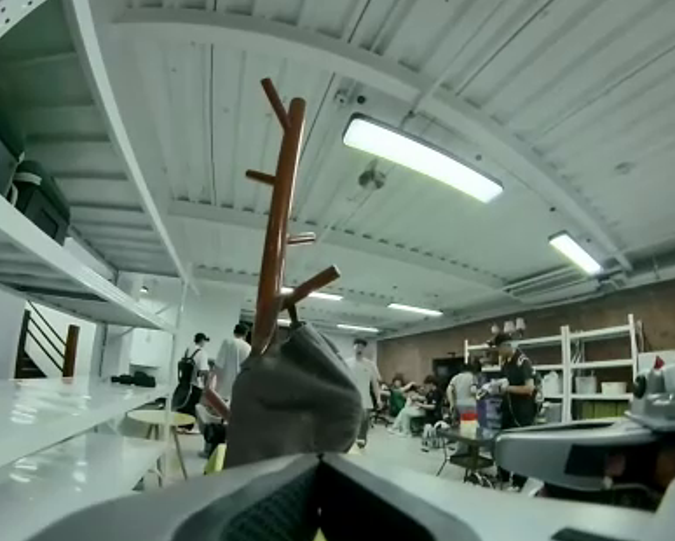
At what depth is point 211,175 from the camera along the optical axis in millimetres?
2246

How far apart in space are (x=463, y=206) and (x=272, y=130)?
1868mm

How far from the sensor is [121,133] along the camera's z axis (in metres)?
0.617

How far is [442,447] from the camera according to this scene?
11.808 ft

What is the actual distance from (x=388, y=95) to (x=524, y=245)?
261.3 cm

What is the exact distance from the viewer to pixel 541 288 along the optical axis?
11.859ft

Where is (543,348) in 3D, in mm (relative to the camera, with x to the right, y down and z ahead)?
(3396, 1102, 3628)

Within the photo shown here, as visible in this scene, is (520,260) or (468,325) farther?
(468,325)

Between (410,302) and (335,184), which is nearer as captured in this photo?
(335,184)

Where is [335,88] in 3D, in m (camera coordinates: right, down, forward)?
(0.006, -1.141, 1.549)

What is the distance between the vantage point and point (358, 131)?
56.99 inches

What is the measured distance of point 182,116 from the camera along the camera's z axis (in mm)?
1636

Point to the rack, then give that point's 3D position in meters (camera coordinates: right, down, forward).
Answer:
(274,215), at (-0.089, -0.081, 0.378)

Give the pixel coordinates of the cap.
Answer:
(293, 395)

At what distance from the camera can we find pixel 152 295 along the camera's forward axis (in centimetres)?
401.7

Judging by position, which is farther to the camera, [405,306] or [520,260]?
[405,306]

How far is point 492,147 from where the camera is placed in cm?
159.5

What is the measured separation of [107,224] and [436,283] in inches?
170.40

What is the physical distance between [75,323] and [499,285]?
7116mm
